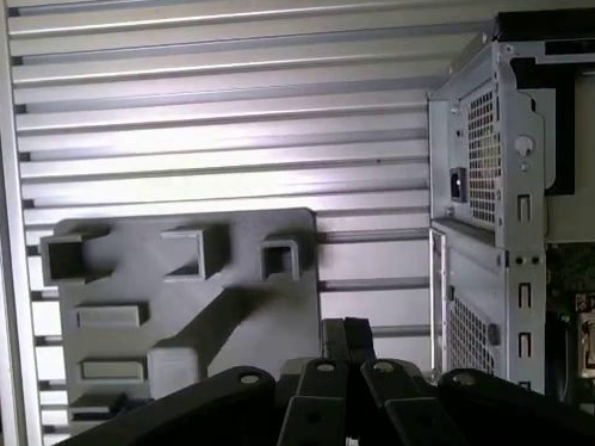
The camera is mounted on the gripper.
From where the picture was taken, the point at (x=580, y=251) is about 35.0 cm away.
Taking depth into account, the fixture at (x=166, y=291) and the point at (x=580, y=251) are 32.6 cm apart.
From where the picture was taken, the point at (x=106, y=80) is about 38.6 cm away.
